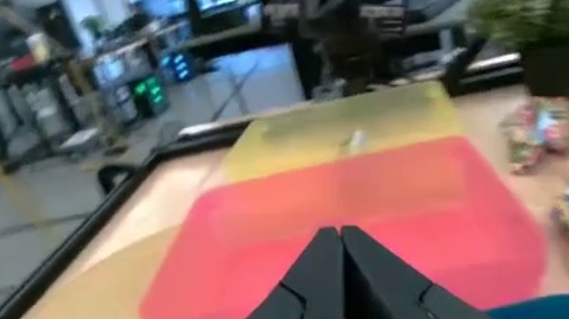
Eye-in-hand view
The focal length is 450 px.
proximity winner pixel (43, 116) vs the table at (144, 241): the table at (144, 241)
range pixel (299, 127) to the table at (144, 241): 26.5 cm
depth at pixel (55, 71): 463.3 cm
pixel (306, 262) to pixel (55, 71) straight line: 519.7 cm
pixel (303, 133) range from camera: 65.6 cm
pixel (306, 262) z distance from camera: 8.4 cm
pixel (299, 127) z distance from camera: 66.2 cm
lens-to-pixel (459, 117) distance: 65.2 cm
